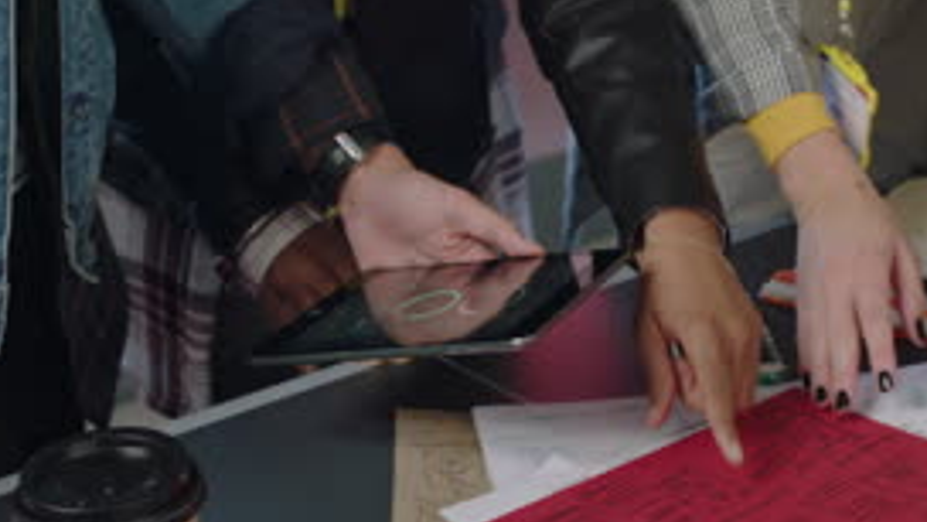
The z-distance from the camera to the digital tablet @ <441, 308> is 1.4 m.
Between the digital tablet @ <441, 308> and the black plastic cup lid @ <107, 493>, the distance is 0.3 m.
The camera sees the black plastic cup lid @ <107, 493> at a depth of 1.2 m.
